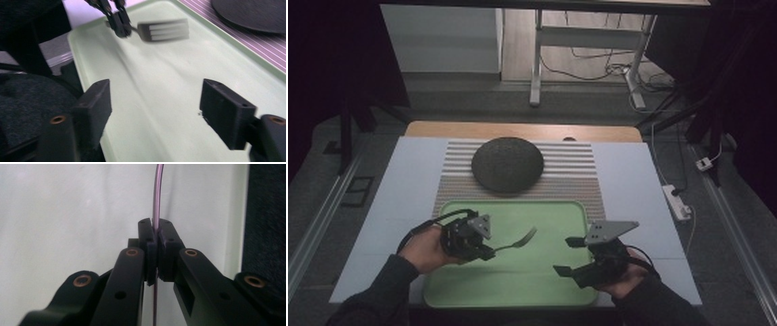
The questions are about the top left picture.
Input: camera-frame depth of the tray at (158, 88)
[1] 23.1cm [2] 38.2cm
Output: 1
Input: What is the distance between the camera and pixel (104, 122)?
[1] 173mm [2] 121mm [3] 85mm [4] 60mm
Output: 3
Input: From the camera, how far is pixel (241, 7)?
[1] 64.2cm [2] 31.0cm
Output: 2
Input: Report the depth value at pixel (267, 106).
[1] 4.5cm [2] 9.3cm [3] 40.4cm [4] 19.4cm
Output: 4
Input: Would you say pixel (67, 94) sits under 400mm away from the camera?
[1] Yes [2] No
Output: 1
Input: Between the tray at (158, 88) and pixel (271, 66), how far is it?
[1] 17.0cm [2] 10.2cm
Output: 1
